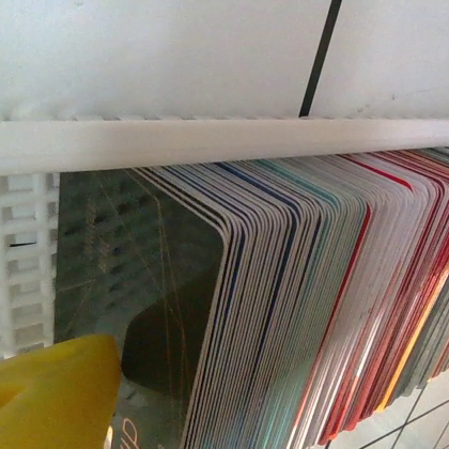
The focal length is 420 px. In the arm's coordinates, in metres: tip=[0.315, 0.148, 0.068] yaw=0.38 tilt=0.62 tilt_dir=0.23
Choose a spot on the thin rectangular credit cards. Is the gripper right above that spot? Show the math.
Thin rectangular credit cards: at (359, 278)
Spot straight below the gripper: (282, 352)
Error right in the picture ~ 0.019 m
Error up in the picture ~ 0.014 m
Picture right, in the arm's axes = (cos(yaw), sin(yaw)) = (cos(0.38), sin(0.38)) = (0.929, 0.371)
Picture up, in the arm's axes = (-sin(yaw), cos(yaw)) = (-0.371, 0.929)
Move = error right * picture right + error up * picture up = 0.019 * (0.929, 0.371) + 0.014 * (-0.371, 0.929) = (0.012, 0.020) m
Goal = tip + move = (0.315, 0.148) + (0.012, 0.020) = (0.327, 0.168) m
Length of the move = sqrt(0.012**2 + 0.020**2) = 0.023 m
Lined up (within 0.02 m)? 0.023 >= 0.02, so no
